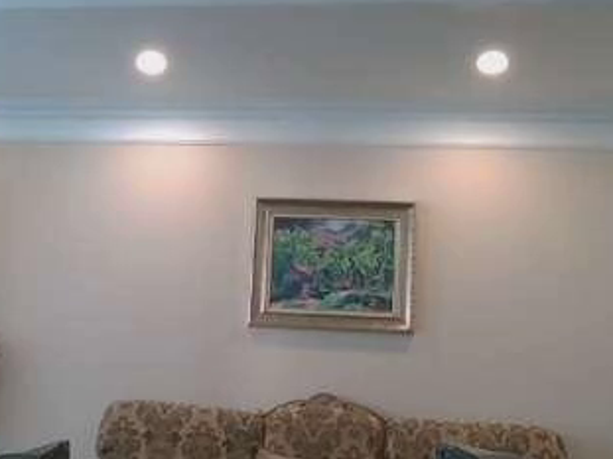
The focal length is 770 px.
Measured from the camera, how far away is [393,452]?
3.38 meters

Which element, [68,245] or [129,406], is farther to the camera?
[68,245]

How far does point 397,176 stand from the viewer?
3.99m

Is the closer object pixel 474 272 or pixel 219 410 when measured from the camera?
pixel 219 410

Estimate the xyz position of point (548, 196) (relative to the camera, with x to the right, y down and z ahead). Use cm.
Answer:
(117.7, -15.8, 395.4)

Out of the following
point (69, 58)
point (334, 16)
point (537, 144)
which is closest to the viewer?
point (334, 16)

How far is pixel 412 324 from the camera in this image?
3794 mm

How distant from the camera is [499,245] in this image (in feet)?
12.77

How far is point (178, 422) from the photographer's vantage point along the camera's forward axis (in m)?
3.41

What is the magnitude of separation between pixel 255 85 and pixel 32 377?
6.051ft

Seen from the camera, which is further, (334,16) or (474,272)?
(474,272)

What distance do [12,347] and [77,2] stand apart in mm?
1762

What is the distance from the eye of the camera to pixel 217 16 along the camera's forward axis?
3.20 metres

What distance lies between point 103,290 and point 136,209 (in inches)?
17.92

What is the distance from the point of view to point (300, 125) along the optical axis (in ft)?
13.34

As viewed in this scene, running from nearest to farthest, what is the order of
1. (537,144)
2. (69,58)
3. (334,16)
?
(334,16), (69,58), (537,144)

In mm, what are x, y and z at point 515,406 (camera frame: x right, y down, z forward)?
(971, 837, 3694)

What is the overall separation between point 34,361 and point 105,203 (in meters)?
0.89

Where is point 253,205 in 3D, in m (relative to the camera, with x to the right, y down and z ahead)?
(-0.278, -0.117, 3.957)

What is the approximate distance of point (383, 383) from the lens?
3730 mm

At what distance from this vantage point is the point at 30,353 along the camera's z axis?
12.369 ft

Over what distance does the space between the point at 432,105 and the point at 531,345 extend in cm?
129.5

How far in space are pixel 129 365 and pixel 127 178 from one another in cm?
98.3
